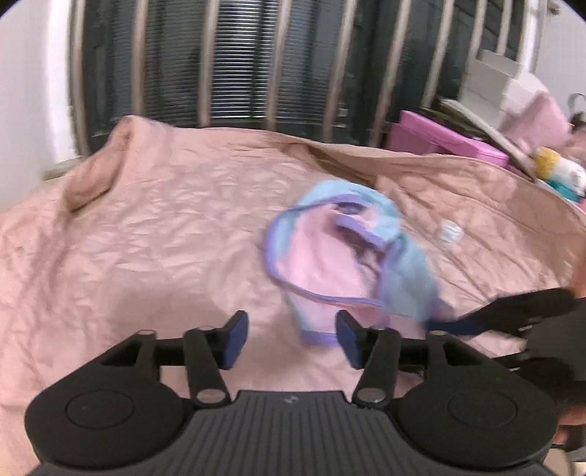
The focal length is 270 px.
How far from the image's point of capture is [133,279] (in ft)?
0.764

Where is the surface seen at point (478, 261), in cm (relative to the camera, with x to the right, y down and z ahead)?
(26.7, 1.9, 32.7)

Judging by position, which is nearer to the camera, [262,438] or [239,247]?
[262,438]

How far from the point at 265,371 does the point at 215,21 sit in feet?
1.789

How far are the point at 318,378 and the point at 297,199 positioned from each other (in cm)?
26.4

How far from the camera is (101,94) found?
412 millimetres

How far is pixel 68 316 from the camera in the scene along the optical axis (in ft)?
0.591

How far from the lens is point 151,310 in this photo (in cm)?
21.1

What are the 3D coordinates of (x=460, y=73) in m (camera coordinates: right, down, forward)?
(0.460, -0.478, 0.530)

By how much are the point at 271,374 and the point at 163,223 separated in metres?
0.222

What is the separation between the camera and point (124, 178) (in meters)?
0.370

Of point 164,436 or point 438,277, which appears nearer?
point 164,436

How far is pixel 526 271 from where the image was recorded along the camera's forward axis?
309 millimetres

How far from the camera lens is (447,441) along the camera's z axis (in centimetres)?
3.9

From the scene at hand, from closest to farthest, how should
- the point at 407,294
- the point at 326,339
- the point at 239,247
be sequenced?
1. the point at 326,339
2. the point at 407,294
3. the point at 239,247

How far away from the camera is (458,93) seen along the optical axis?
1.839 ft

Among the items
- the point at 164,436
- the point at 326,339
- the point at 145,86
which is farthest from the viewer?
the point at 145,86

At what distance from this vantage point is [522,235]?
33.0 cm

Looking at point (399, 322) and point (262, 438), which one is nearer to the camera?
point (262, 438)

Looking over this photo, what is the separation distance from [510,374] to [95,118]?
2.270 ft

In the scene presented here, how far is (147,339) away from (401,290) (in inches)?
9.29

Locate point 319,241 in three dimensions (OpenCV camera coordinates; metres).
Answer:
(0.031, -0.008, 0.305)

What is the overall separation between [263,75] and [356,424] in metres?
0.579
